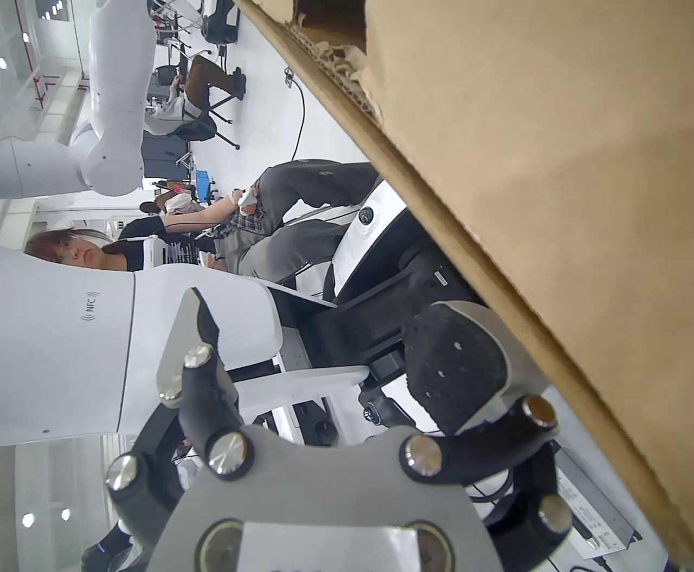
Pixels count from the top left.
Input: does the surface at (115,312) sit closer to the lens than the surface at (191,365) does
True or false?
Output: false
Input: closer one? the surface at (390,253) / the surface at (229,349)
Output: surface at (229,349)
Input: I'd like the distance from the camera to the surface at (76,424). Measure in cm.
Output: 26.0
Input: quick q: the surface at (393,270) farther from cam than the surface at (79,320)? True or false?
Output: true
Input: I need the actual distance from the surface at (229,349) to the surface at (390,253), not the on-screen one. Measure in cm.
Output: 48.8
